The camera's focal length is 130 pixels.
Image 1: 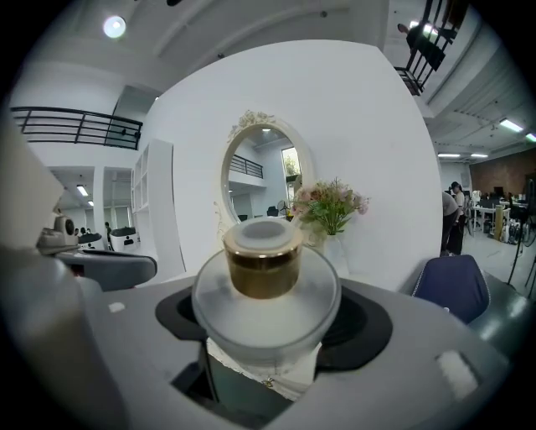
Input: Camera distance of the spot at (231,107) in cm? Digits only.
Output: 63.6
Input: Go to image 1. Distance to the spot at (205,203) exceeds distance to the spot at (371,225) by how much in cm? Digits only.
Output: 37.5
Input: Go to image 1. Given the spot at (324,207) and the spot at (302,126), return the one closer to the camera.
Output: spot at (324,207)
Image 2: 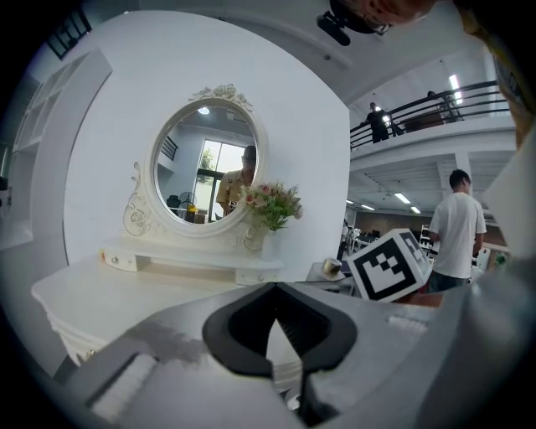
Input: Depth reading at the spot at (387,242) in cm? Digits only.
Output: 10.4
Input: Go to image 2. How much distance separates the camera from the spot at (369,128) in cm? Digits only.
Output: 210.6
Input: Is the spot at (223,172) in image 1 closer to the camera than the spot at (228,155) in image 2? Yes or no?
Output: No.
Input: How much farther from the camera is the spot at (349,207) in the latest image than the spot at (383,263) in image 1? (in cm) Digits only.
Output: 392.4
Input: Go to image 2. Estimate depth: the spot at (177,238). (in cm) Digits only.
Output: 43.9
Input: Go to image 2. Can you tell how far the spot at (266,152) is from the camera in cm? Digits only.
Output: 53.1
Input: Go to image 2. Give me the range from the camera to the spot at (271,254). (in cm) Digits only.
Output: 47.8
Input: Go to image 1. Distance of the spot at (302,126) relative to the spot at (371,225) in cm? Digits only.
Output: 51.3
